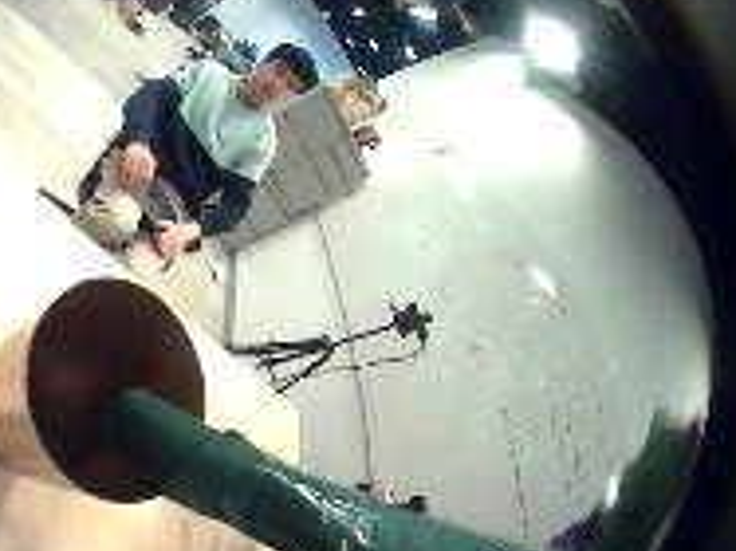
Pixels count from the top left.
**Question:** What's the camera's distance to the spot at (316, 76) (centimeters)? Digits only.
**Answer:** 99

